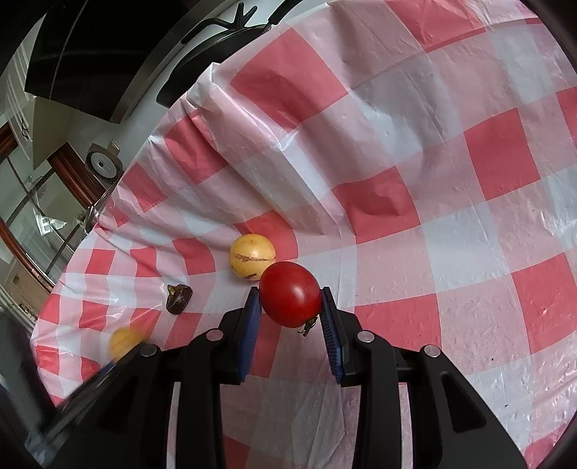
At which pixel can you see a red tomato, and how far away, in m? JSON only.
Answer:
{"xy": [290, 294], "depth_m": 0.107}

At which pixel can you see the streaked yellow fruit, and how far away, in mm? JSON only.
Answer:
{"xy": [124, 342], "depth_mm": 225}

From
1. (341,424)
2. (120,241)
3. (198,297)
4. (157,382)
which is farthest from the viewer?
(120,241)

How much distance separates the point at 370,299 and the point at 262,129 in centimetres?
13.2

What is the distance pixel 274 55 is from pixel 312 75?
2.6 cm

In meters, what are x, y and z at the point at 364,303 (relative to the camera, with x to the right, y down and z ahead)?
(0.049, 0.043, 0.138)

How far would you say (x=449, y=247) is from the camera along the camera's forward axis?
0.124 metres

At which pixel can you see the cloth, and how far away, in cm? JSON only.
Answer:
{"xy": [469, 180], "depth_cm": 11.5}

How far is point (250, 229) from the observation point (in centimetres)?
21.5

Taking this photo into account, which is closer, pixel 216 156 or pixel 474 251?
pixel 474 251

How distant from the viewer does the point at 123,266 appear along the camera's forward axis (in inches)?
11.50

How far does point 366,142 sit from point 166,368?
0.510ft

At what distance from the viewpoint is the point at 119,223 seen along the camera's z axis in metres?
0.272

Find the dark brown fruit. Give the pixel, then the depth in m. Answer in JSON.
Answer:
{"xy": [177, 298], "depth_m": 0.241}

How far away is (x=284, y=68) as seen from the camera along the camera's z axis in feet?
0.331

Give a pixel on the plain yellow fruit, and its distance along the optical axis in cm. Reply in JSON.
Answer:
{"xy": [252, 256], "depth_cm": 19.0}

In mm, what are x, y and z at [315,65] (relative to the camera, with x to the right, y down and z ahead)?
(14, -100, 98)

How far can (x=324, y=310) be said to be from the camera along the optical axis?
10.1 centimetres

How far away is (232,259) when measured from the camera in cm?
19.4

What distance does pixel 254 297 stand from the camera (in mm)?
108

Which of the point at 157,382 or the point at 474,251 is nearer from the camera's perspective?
the point at 157,382

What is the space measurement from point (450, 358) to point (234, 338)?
0.361 ft
